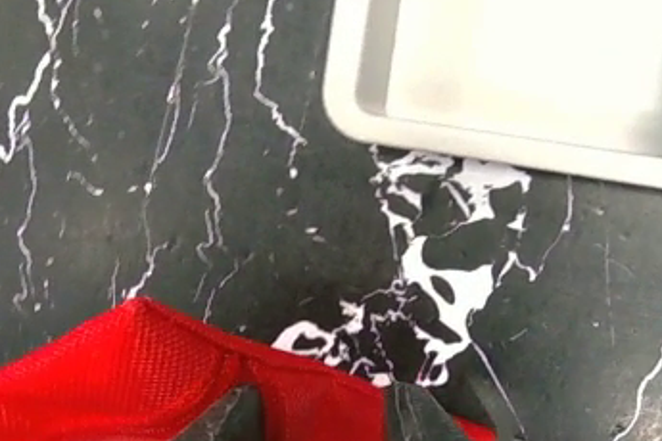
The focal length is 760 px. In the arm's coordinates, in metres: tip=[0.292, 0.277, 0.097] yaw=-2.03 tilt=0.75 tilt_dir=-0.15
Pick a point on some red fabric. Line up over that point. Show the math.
Red fabric: at (56, 420)
Where the gripper would land: (400, 322)
Error right in the image ≈ -0.056 m
Error up in the image ≈ -0.008 m
Image right, in the arm's axes = (cos(yaw), sin(yaw)) = (cos(-2.03), sin(-2.03)) = (-0.443, -0.896)
Image up, in the arm's axes = (-sin(yaw), cos(yaw)) = (0.896, -0.443)
Move = error right × image right + error up × image up = -0.056 × (-0.443, -0.896) + (-0.008) × (0.896, -0.443) = (0.018, 0.054) m
Goal = tip + move = (0.292, 0.277) + (0.018, 0.054) = (0.310, 0.331) m
Distance to move = √(0.018² + 0.054²) = 0.057 m
Lined up already (within 0.02 m)? 0.057 ≥ 0.02, so no
